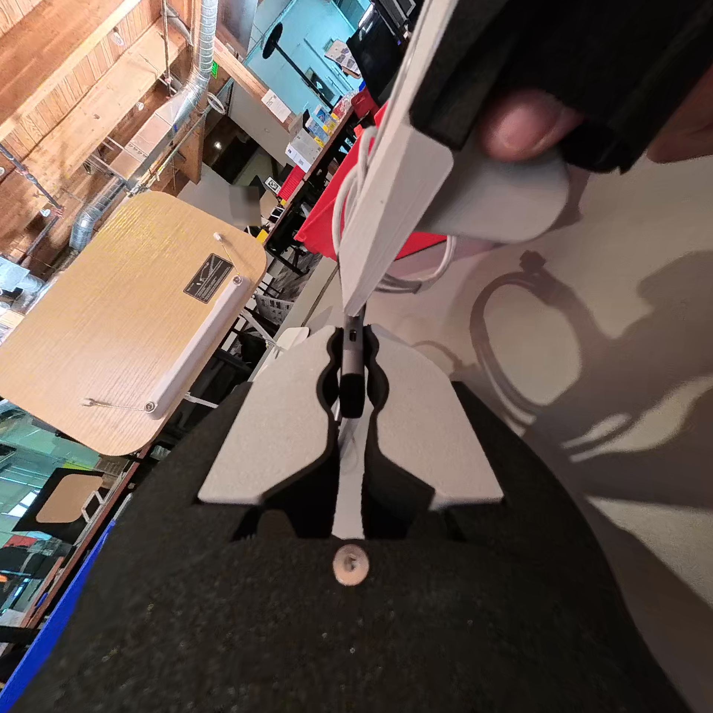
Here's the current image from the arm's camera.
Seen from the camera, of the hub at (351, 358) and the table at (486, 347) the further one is the table.
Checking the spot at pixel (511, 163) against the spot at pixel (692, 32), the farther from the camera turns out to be the spot at pixel (511, 163).
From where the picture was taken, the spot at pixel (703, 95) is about 7.8cm away.
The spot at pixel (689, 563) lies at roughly 8.6cm from the camera.
